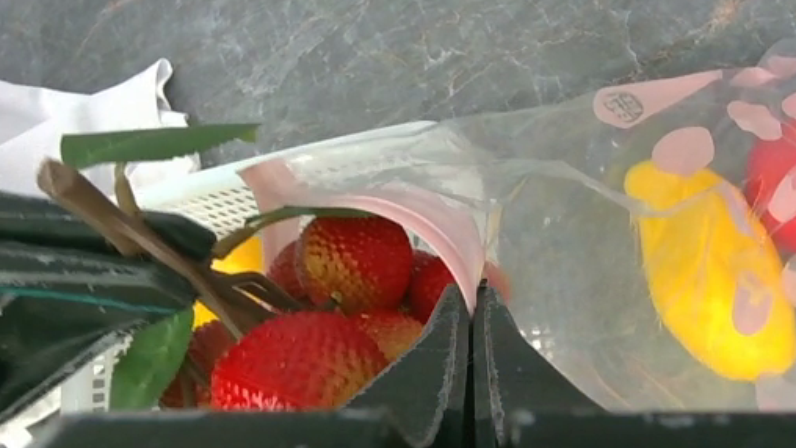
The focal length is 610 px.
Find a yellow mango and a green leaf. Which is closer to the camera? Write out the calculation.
Yellow mango: at (743, 325), depth ≈ 28.6 cm
Green leaf: at (148, 367), depth ≈ 15.5 cm
Compare the depths: 15.5 < 28.6
Closer: green leaf
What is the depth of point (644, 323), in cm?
35.3
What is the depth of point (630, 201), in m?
0.364
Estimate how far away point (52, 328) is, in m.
0.145
